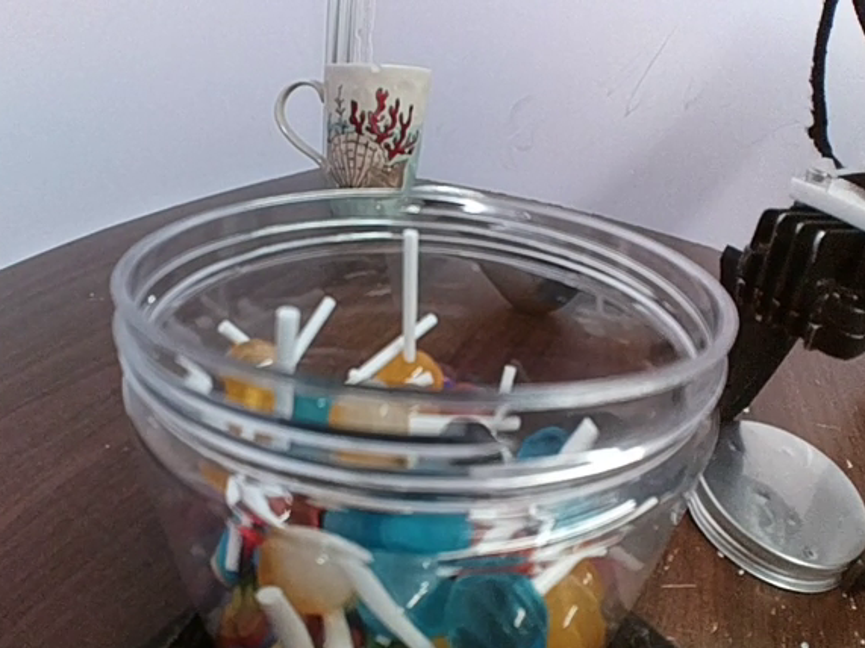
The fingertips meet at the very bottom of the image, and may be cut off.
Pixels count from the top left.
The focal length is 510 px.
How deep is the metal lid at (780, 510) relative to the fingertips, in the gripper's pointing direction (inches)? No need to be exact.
About 2 inches, forward only.
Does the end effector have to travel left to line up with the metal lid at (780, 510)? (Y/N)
N
